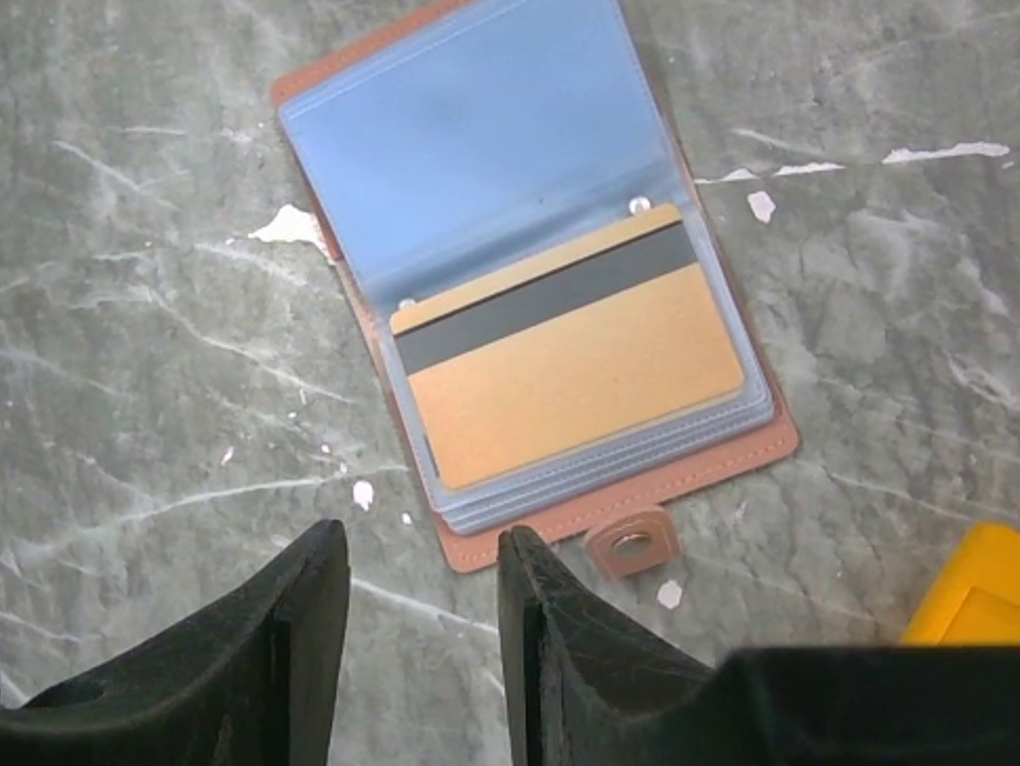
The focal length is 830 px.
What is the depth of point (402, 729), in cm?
25.0
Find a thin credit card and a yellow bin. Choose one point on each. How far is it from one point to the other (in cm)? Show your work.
Thin credit card: at (594, 339), depth ≈ 22.4 cm
Yellow bin: at (1010, 590), depth ≈ 18.1 cm
Gap in the image plane ≈ 10.4 cm
Depth gap = 22.4 - 18.1 = 4.3 cm
Distance = √(gap in the image plane² + depth gap²) = √(10.4² + 4.3²) = 11.3 cm
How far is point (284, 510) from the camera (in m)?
0.259
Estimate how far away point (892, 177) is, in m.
0.224
